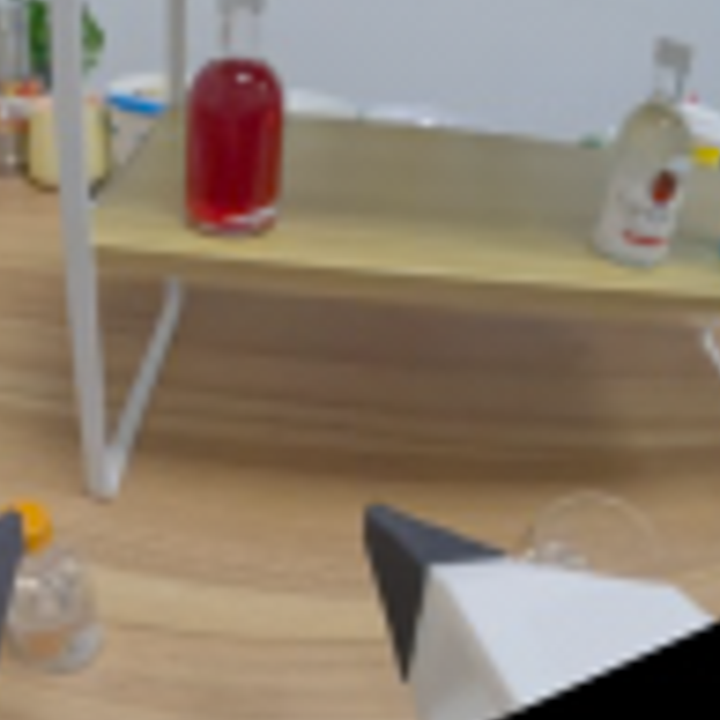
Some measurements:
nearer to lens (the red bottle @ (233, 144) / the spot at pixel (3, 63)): the red bottle @ (233, 144)
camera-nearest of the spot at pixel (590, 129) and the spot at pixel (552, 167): the spot at pixel (552, 167)
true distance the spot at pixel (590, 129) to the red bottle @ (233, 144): 2173 mm
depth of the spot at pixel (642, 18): 1864 mm
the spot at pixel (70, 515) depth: 313 mm
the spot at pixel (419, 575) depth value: 112 mm
